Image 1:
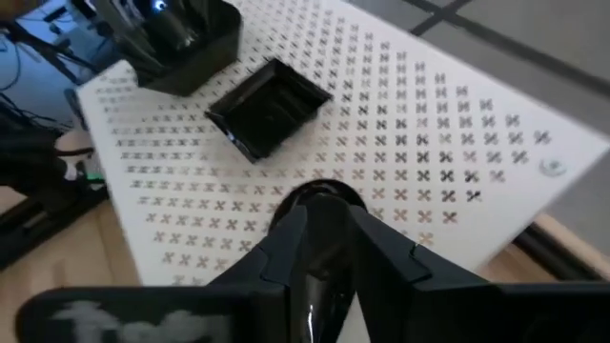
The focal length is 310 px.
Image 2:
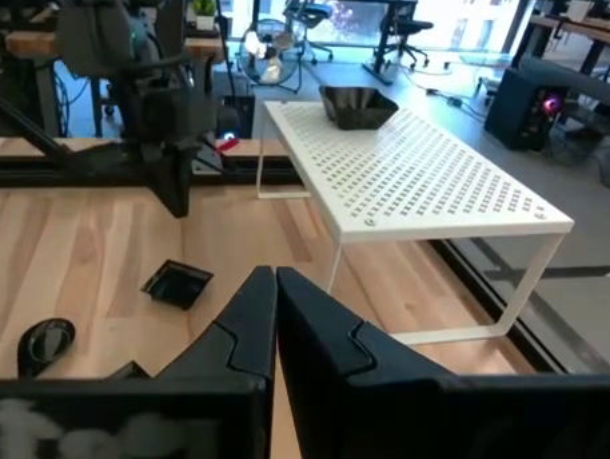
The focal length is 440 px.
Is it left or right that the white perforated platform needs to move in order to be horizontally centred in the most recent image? left
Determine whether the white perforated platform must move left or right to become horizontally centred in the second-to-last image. left
